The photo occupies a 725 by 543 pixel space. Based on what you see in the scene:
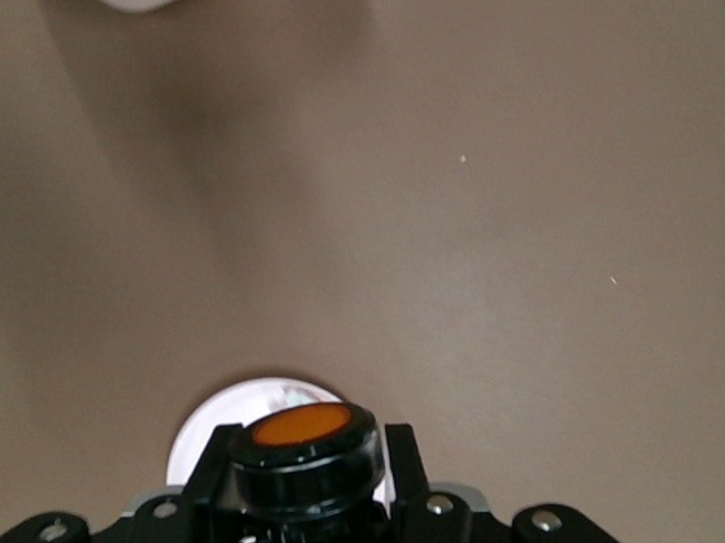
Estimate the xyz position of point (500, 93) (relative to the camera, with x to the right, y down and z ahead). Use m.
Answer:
(0.118, -0.152, 0.506)

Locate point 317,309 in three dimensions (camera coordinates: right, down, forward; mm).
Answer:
(-39, 32, 519)

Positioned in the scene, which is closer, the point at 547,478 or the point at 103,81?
the point at 103,81

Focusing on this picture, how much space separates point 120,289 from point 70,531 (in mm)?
434

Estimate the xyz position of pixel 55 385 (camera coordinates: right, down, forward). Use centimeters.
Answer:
(-26.7, 9.9, 52.0)

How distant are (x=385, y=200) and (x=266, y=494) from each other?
40.4 cm

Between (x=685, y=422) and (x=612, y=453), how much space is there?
0.228ft

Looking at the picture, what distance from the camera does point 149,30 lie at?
1.620 ft

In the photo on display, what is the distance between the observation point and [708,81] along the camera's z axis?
1.666 feet

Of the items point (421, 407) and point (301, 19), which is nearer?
point (301, 19)

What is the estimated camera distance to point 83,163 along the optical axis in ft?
1.651

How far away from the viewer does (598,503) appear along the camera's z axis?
0.540 meters

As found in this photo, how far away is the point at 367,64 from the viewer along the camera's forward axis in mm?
501

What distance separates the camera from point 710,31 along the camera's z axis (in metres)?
0.504

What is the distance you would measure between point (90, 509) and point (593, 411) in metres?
0.448

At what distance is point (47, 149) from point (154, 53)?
0.123 metres

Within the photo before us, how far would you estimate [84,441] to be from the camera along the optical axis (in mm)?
525

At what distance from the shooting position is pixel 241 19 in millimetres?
495

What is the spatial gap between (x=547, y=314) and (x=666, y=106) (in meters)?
0.206

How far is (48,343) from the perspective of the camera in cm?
51.7
